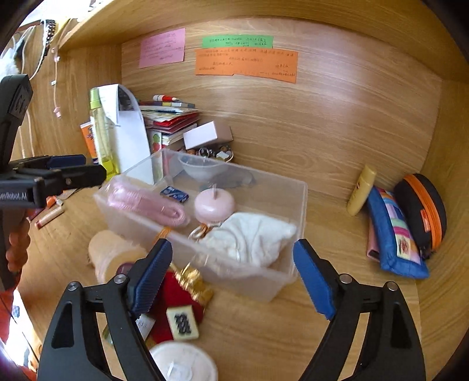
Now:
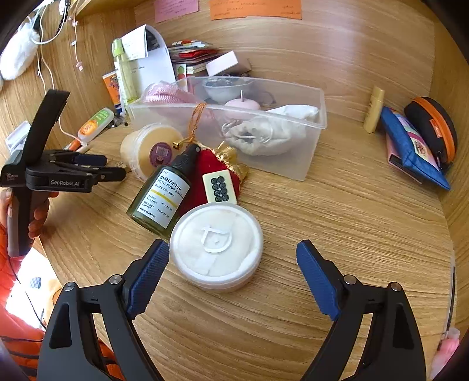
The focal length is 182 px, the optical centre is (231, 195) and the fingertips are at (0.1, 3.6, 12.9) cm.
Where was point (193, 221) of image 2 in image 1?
[160, 355]
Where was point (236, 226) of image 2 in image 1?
[196, 364]
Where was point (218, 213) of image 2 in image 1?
[181, 351]
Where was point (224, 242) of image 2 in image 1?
[186, 376]
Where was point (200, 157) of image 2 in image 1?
[164, 286]
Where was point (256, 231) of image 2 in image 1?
[212, 370]
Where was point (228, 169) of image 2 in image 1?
[192, 302]
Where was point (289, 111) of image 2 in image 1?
[263, 231]
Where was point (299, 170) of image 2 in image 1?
[265, 293]
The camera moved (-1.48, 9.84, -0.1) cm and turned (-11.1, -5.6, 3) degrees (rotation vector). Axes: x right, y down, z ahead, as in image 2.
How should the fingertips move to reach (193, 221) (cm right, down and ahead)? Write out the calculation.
Same point in image 1: (160, 355)
Lens distortion: too large to triangulate
Depth by eye ~ 13.1 cm
Right of the camera = (x - centre x) * depth / focal length = (193 - 231) * 13.1 / 182 = -2.7 cm
Down from the camera = (y - centre y) * depth / focal length = (221 - 195) * 13.1 / 182 = 1.9 cm
Offset = (right, down, depth) - fingertips = (-2.7, 1.9, 13.1) - (0.1, 3.6, 12.9) = (-2.8, -1.7, 0.2) cm
Between the fingers? maybe
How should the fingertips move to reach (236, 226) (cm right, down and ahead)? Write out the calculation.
Same point in image 1: (196, 364)
Lens distortion: too large to triangulate
Depth by eye ~ 12.6 cm
Right of the camera = (x - centre x) * depth / focal length = (236 - 231) * 12.6 / 182 = 0.3 cm
Down from the camera = (y - centre y) * depth / focal length = (226 - 195) * 12.6 / 182 = 2.1 cm
Offset = (right, down, depth) - fingertips = (0.3, 2.1, 12.6) - (0.1, 3.6, 12.9) = (0.2, -1.5, -0.3) cm
Between the fingers? maybe
